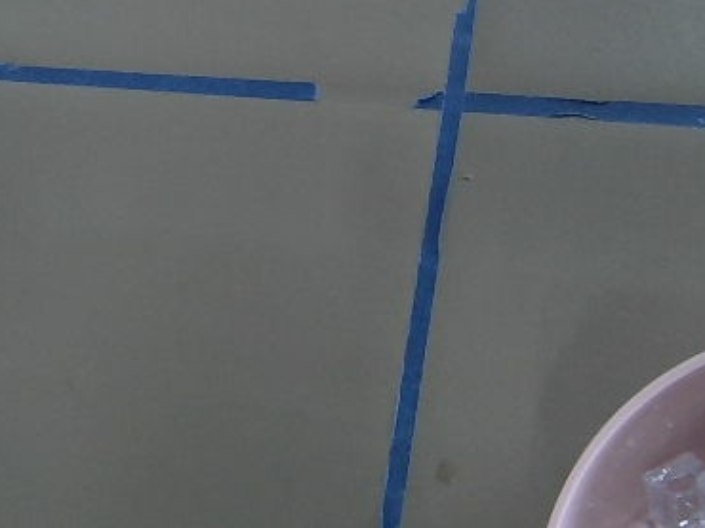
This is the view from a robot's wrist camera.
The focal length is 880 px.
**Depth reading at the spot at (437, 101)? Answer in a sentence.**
The spot at (437, 101) is at a depth of 43.3 centimeters.

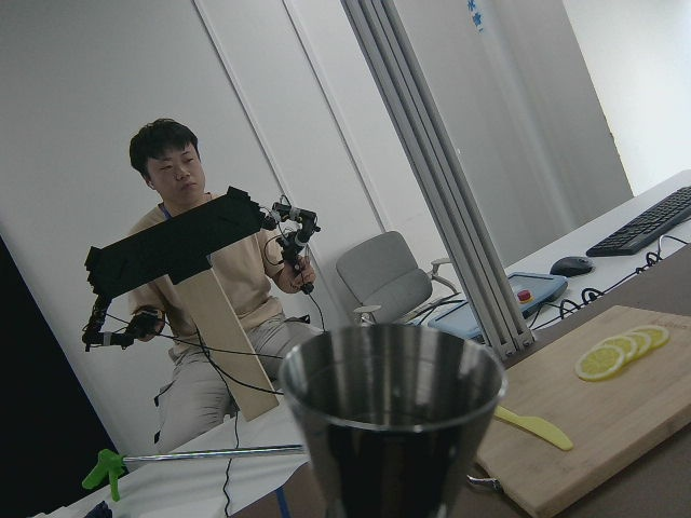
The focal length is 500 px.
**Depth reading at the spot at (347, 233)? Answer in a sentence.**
The spot at (347, 233) is at a depth of 273.0 centimeters.

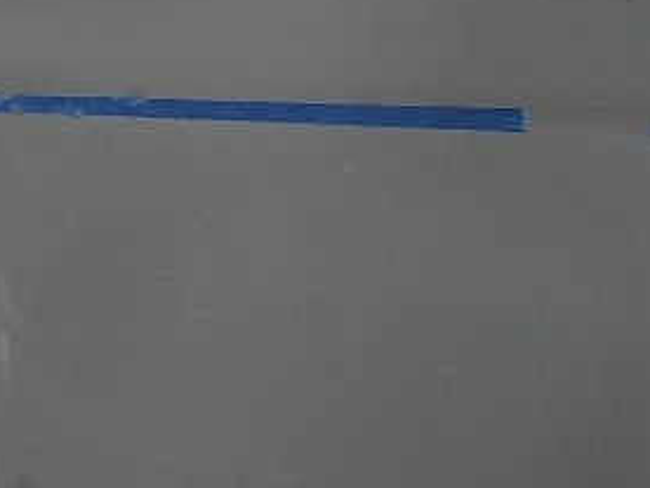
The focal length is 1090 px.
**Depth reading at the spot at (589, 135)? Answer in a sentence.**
The spot at (589, 135) is at a depth of 45.0 centimeters.

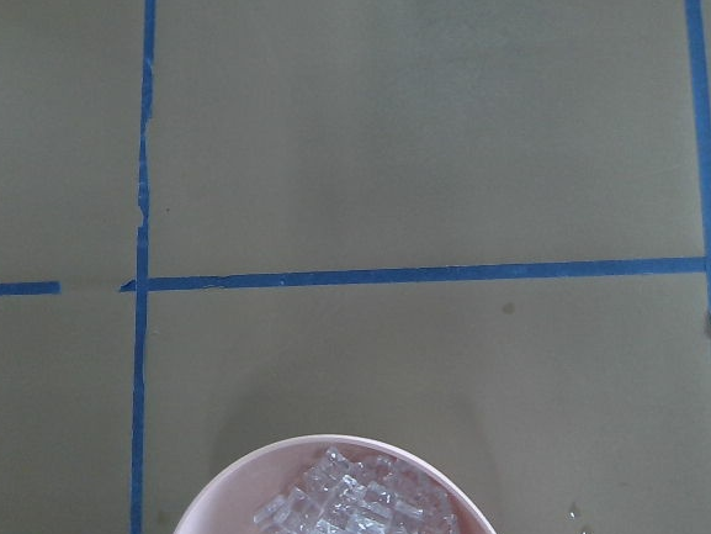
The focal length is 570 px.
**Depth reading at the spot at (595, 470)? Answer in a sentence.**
The spot at (595, 470) is at a depth of 36.8 centimeters.

